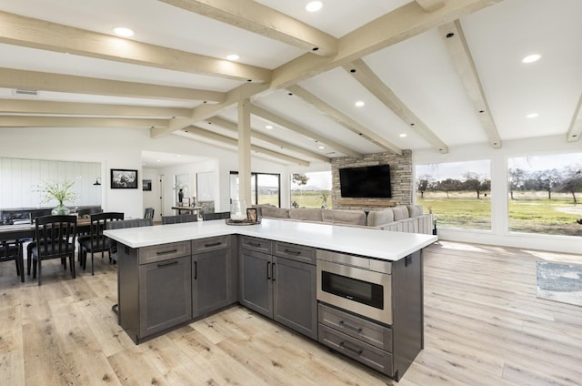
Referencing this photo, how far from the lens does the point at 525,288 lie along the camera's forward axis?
3736 millimetres

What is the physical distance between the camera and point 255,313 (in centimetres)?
298

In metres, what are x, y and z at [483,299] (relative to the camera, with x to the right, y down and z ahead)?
(2.31, 1.28, 3.37)

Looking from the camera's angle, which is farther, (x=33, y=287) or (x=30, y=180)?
(x=30, y=180)

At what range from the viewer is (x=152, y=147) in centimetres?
769

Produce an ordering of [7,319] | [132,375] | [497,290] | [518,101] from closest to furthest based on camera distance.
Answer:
[132,375] < [7,319] < [497,290] < [518,101]

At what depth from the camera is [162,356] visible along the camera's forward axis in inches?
89.0

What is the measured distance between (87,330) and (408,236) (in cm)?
313

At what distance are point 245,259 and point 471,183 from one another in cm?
679

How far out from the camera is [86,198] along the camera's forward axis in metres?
6.78

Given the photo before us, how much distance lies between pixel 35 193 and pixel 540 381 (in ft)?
27.6

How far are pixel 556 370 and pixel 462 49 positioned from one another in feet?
9.76

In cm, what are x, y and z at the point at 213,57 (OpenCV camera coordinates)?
(-92, -160, 333)

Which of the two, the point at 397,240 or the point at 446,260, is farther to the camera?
the point at 446,260

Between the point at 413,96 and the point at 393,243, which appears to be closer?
the point at 393,243

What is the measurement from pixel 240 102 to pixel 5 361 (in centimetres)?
395

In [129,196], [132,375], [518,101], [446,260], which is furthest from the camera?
[129,196]

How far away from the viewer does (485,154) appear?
693 centimetres

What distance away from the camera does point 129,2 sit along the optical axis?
2230mm

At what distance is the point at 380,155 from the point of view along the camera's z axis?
343 inches

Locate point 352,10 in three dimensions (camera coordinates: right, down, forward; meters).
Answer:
(0.56, -1.65, 2.54)

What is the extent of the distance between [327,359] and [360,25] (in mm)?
3059

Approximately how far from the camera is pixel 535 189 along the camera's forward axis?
21.1 ft
